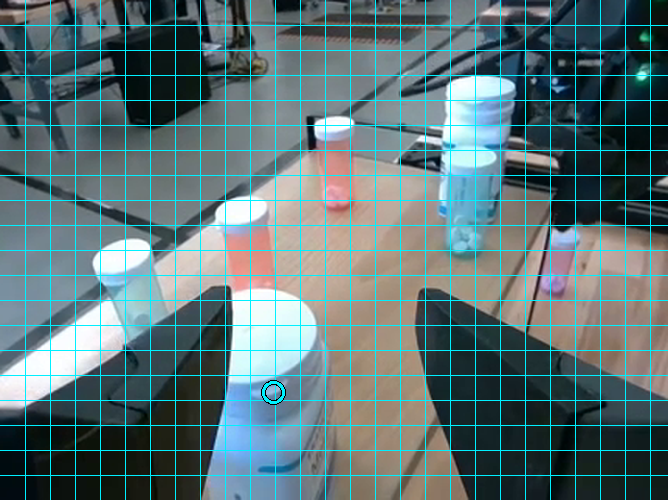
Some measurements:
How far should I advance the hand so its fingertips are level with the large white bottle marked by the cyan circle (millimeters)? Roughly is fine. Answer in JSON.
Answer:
{"answer_mm": 13}
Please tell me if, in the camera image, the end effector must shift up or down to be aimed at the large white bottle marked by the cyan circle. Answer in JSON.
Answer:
{"answer": "down"}
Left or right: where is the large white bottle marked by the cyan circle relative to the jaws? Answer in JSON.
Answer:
{"answer": "left"}
